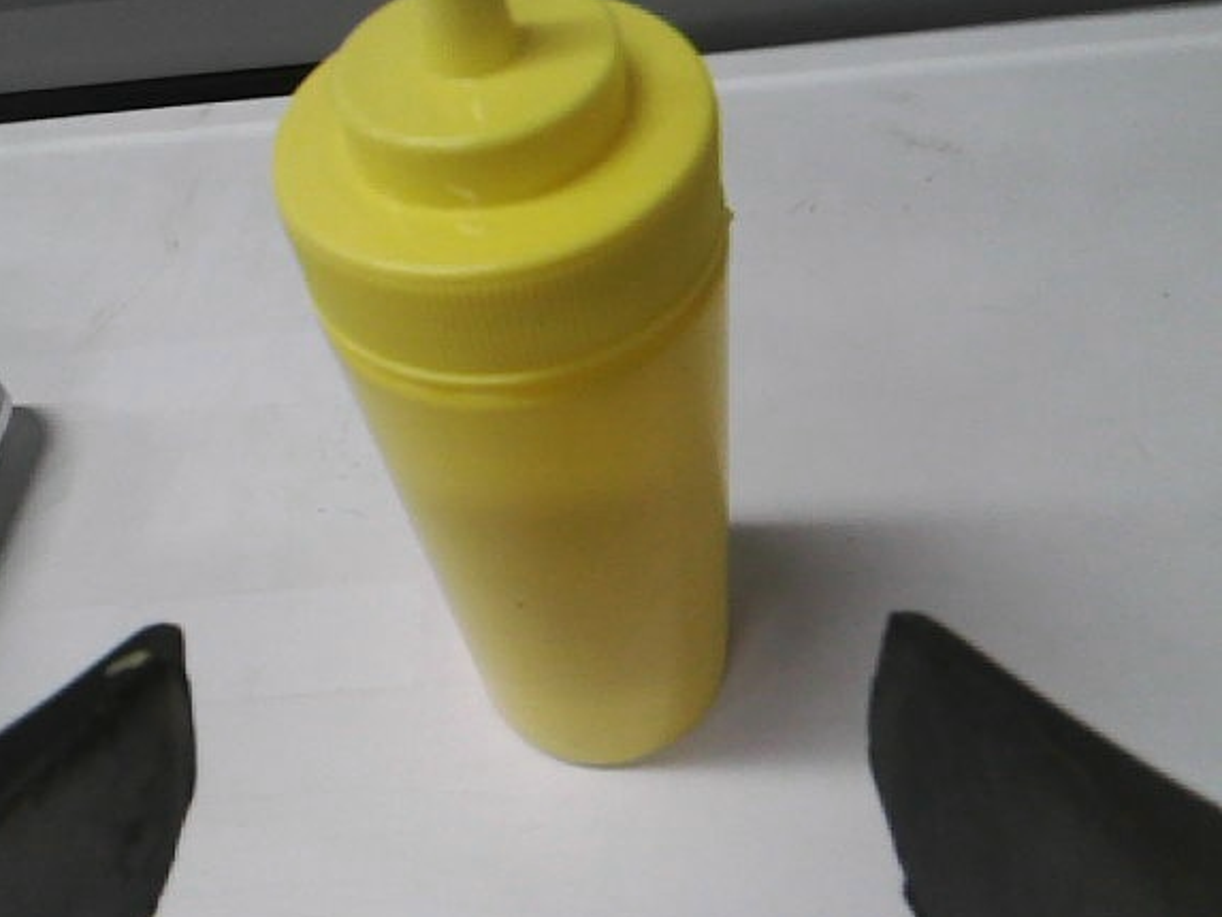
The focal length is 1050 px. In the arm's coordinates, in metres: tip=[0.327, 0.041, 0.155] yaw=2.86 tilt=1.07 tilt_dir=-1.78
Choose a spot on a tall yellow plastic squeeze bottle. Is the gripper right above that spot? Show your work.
Tall yellow plastic squeeze bottle: pixel (500, 163)
Where the gripper would land: below the picture
Offset right in the picture ≈ -0.001 m
Offset up in the picture ≈ 0.054 m
Picture right, in the arm's axes = (cos(yaw), sin(yaw)) = (cos(2.86), sin(2.86)) = (-0.961, 0.278)
Picture up, in the arm's axes = (-sin(yaw), cos(yaw)) = (-0.278, -0.961)
Move = offset right × picture right + offset up × picture up = -0.001 × (-0.961, 0.278) + 0.054 × (-0.278, -0.961) = (-0.014, -0.052) m
Target = tip + move = (0.327, 0.041) + (-0.014, -0.052) = (0.313, -0.011) m
Distance to move = √((-0.014)² + (-0.052)²) = 0.054 m
Lined up (within 0.02 m)? 0.054 ≥ 0.02, so no
